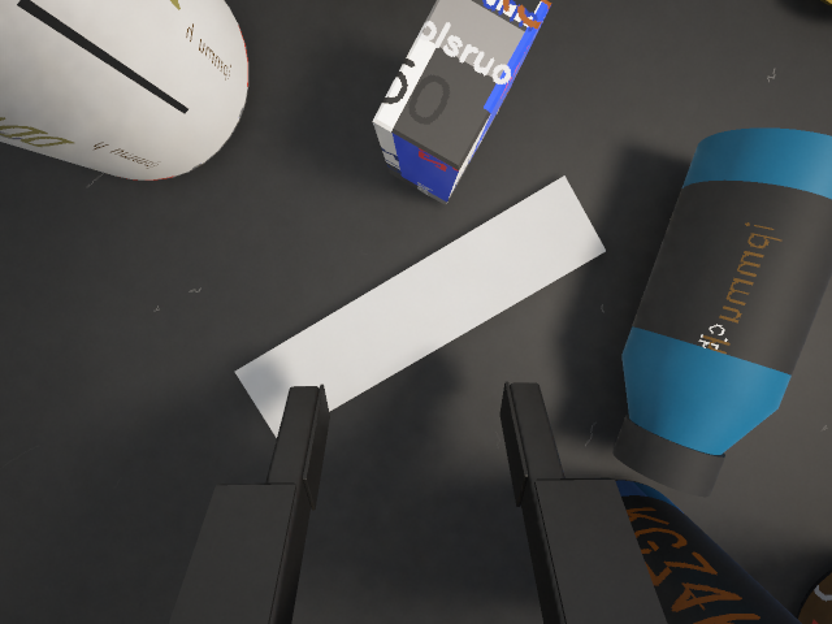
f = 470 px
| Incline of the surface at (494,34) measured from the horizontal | 0 degrees |
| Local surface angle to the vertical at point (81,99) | 0 degrees |
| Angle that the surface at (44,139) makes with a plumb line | 0 degrees |
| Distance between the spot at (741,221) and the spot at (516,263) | 7 cm |
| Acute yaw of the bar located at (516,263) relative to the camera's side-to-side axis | 31 degrees |
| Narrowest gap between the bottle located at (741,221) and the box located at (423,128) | 6 cm |
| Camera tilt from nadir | 5 degrees |
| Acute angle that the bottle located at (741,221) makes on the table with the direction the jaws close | 72 degrees |
